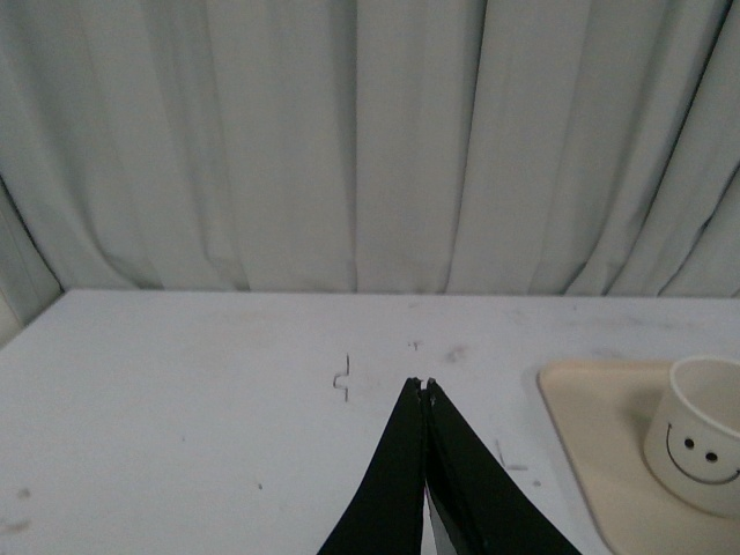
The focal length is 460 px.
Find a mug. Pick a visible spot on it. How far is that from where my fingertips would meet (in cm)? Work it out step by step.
Where the fingertips would meet: at (410, 381), depth ≈ 10.2 cm
Mug: at (692, 439), depth ≈ 32.7 cm
Ahead = object depth − fingertip depth = 32.7 − 10.2 = 22.5 cm
Right of the fingertips ≈ 22.1 cm
Down from the fingertips ≈ 9.0 cm
Total distance = √(ahead² + right² + down²) = √(22.5² + 22.1² + 9.0²) = 32.8 cm
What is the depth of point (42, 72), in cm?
45.9
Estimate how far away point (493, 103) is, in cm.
45.2
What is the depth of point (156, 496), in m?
0.364
